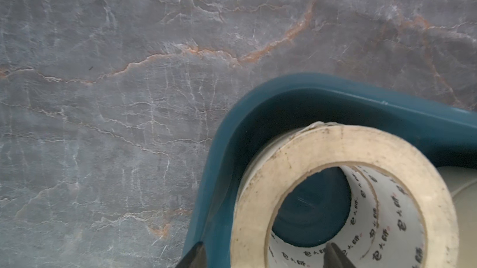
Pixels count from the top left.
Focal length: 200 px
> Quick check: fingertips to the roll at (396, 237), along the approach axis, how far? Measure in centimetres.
1.4 centimetres
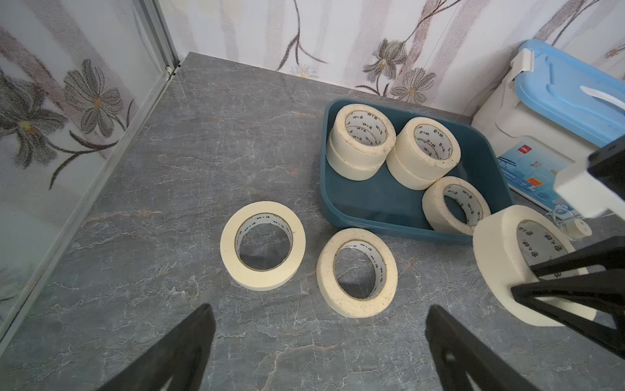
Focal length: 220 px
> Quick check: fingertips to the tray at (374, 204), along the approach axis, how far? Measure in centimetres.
29.3 centimetres
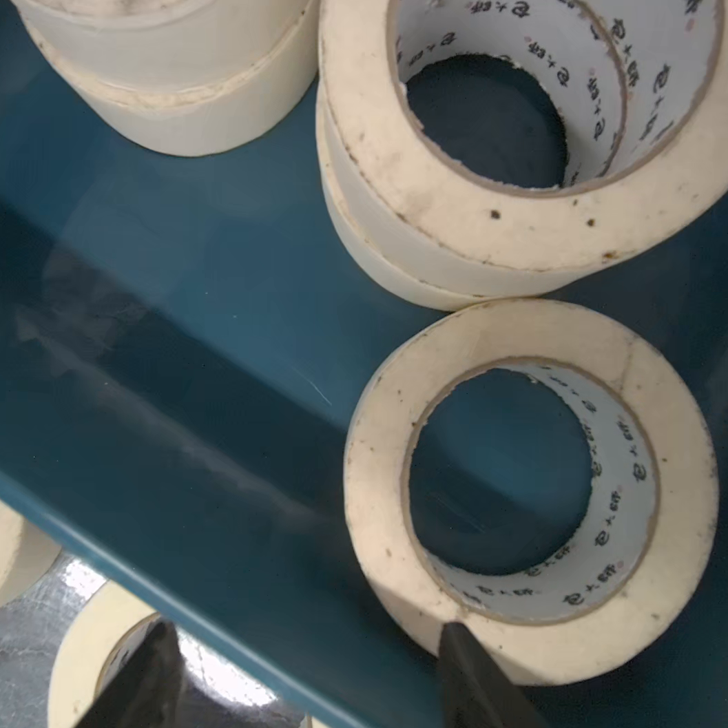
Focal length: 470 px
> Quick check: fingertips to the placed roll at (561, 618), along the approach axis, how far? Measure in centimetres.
4.3 centimetres
